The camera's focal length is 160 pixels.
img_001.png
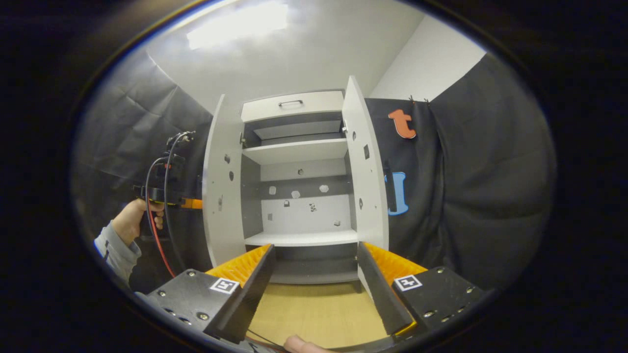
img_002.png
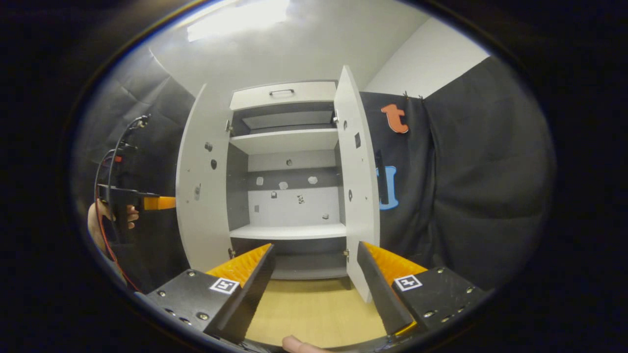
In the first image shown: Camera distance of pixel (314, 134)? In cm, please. 86.8
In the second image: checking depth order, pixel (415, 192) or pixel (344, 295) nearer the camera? pixel (344, 295)
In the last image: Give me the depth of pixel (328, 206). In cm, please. 83.7
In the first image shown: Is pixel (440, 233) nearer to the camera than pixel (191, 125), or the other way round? pixel (440, 233)
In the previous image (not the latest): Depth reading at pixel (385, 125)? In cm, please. 90.5
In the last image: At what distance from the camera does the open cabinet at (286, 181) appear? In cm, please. 83.4
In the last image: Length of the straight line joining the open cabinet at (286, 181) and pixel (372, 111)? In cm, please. 76.4
